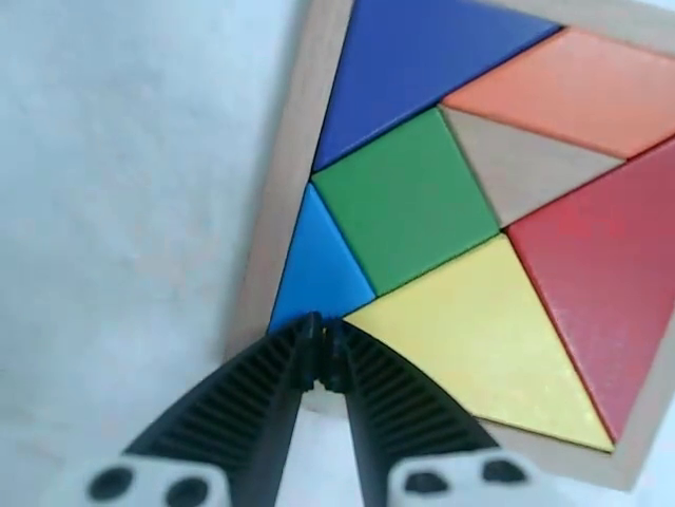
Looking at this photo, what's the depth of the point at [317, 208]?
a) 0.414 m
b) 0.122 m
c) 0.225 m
b) 0.122 m

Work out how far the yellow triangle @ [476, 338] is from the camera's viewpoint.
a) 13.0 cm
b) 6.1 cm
a) 13.0 cm

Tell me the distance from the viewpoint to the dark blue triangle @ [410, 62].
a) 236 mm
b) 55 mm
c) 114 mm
c) 114 mm

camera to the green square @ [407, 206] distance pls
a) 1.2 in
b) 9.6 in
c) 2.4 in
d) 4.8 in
d) 4.8 in

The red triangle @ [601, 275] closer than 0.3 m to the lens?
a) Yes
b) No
a) Yes

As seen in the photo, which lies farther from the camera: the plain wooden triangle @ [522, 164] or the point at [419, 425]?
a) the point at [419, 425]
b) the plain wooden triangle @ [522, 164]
b) the plain wooden triangle @ [522, 164]

